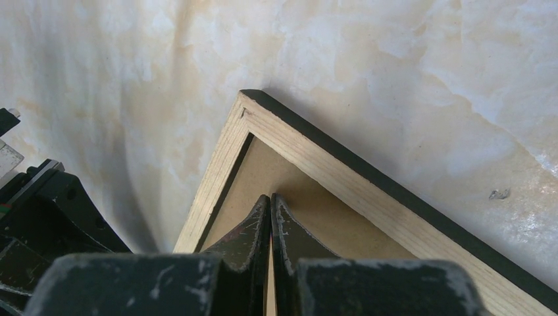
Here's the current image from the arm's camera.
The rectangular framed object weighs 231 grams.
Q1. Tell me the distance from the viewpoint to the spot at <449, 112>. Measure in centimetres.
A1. About 11.5 cm.

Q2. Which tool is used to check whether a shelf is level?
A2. A spirit level

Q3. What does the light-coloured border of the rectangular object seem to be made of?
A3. Wood

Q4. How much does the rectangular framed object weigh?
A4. 231 grams

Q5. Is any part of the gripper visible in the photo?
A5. Yes, black gripper parts show at the bottom of the photo.

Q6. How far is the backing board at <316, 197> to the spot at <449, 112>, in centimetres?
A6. ~6.9 cm

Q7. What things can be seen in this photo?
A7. A framed board, a stone-like surface, black gripper parts

